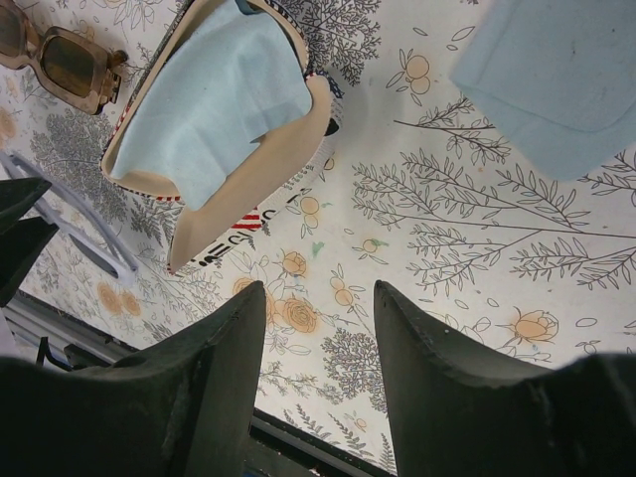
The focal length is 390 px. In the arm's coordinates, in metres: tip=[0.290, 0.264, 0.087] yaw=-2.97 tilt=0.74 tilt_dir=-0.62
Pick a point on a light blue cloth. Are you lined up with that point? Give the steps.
Light blue cloth: pixel (231, 86)
Spot straight below the gripper: (394, 234)
Error right in the image ≈ -0.087 m
Error up in the image ≈ 0.075 m
Image right, in the arm's axes = (cos(yaw), sin(yaw)) = (cos(-2.97), sin(-2.97)) = (-0.985, -0.171)
Image up, in the arm's axes = (-sin(yaw), cos(yaw)) = (0.171, -0.985)
Move = error right × image right + error up × image up = -0.087 × (-0.985, -0.171) + 0.075 × (0.171, -0.985) = (0.099, -0.059) m
Goal = tip + move = (0.290, 0.264) + (0.099, -0.059) = (0.389, 0.205) m
Length of the move = √(0.099² + (-0.059)²) = 0.115 m
Lined up (within 0.02 m)? 0.115 ≥ 0.02, so no
